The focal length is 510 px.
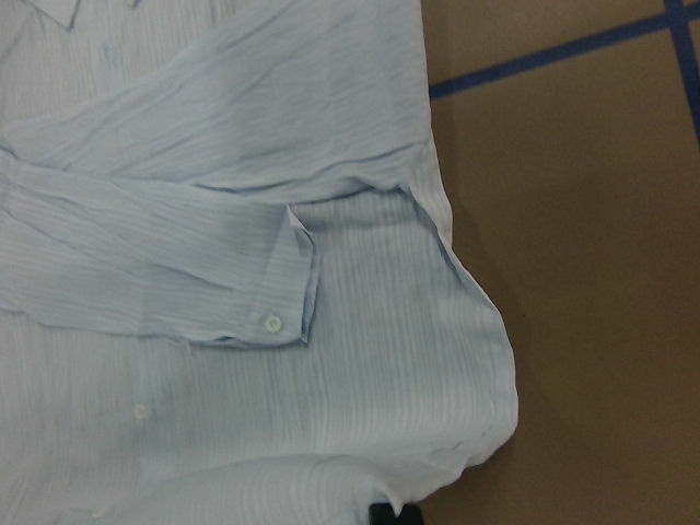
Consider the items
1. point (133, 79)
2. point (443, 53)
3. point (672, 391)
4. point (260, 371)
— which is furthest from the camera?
point (133, 79)

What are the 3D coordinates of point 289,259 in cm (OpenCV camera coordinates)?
(-4.6, -0.1, 37.4)

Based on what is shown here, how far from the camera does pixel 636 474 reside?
313 millimetres

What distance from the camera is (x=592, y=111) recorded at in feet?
1.05

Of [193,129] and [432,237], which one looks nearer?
[432,237]

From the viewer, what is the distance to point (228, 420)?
390 millimetres

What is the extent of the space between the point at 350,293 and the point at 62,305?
254 mm

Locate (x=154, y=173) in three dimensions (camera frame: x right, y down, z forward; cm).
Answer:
(-15.8, -7.0, 40.7)

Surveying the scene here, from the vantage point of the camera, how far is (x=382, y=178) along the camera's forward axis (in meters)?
0.35

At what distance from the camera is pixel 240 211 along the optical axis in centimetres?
38.3

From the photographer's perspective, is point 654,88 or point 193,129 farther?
point 193,129

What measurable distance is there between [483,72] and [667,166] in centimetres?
12.8

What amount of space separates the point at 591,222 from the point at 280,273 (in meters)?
0.21

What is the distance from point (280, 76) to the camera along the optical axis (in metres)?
0.38

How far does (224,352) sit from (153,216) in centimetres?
12.4

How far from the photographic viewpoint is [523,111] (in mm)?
331

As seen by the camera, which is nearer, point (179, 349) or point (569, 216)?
point (569, 216)

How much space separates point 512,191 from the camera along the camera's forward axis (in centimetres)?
33.3

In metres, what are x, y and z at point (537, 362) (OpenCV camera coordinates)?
(0.121, 0.066, 0.329)

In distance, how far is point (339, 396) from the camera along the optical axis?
0.36m

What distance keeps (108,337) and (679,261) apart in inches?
16.63

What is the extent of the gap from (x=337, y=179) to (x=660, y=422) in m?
0.26

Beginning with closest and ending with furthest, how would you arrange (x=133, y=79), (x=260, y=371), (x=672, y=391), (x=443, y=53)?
1. (x=672, y=391)
2. (x=443, y=53)
3. (x=260, y=371)
4. (x=133, y=79)
